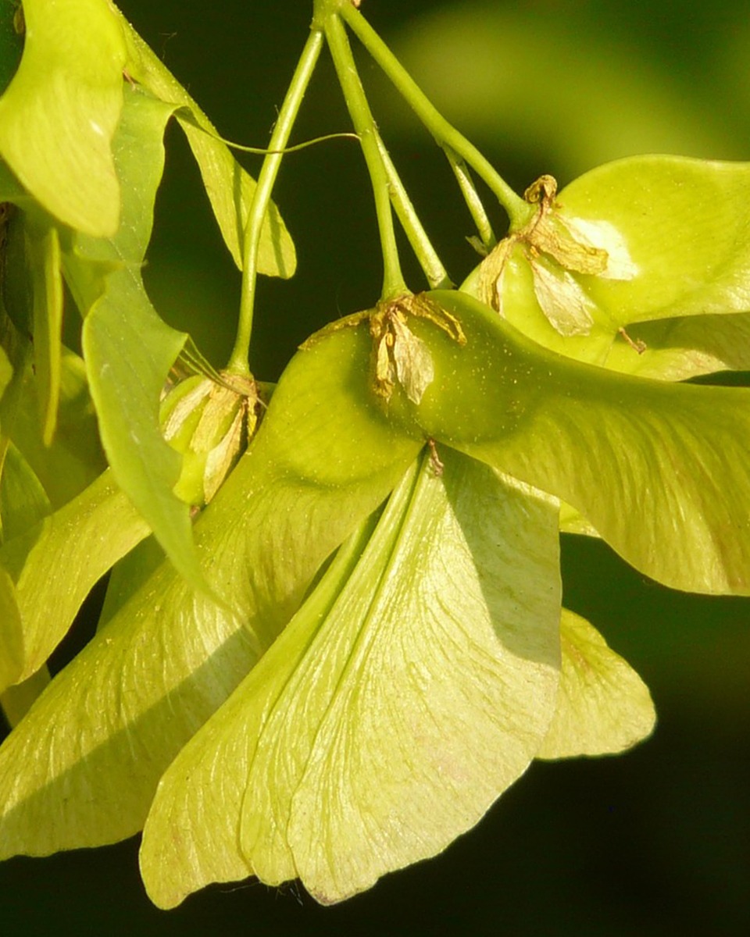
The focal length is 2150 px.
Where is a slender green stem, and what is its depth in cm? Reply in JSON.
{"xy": [266, 196], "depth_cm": 12.7}
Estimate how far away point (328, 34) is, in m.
0.128
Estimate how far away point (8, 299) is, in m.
0.120
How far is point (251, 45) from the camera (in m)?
0.167
